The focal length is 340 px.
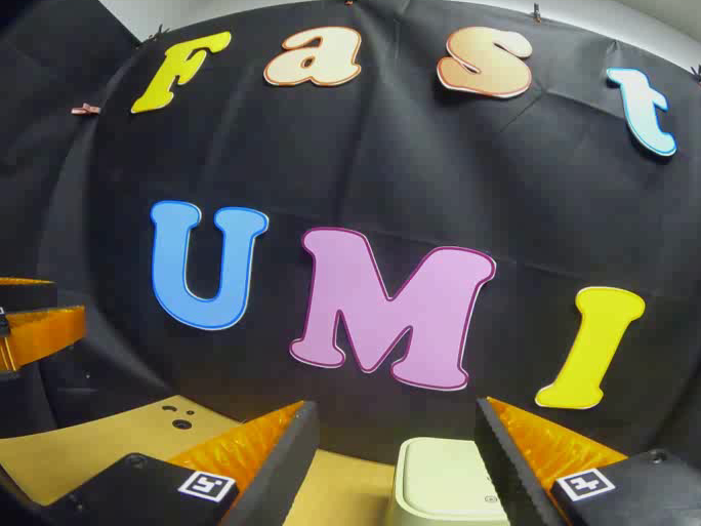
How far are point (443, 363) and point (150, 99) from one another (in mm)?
1009

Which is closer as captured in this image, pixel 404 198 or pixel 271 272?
pixel 404 198

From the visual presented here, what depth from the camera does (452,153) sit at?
1.782 feet

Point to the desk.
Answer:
[343,523]

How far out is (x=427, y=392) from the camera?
0.57 metres

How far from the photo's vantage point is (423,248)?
55.5 cm

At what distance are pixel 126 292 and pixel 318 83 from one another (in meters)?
0.74

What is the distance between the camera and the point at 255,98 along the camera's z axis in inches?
24.75

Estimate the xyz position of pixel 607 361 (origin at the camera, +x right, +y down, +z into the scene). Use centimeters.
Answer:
(48.5, 21.9, 46.1)

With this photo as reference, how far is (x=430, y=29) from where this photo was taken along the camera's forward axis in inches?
21.30

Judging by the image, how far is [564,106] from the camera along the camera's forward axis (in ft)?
1.57

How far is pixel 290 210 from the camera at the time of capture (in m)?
0.61

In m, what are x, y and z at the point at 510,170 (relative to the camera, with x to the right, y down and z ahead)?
(0.280, -0.189, 0.513)

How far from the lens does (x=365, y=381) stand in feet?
2.00

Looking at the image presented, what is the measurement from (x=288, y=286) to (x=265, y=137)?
348 mm

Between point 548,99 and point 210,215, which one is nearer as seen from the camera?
point 548,99

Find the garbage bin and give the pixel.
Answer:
[445,511]

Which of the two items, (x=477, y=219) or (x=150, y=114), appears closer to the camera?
(x=477, y=219)

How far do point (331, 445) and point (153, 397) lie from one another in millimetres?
574
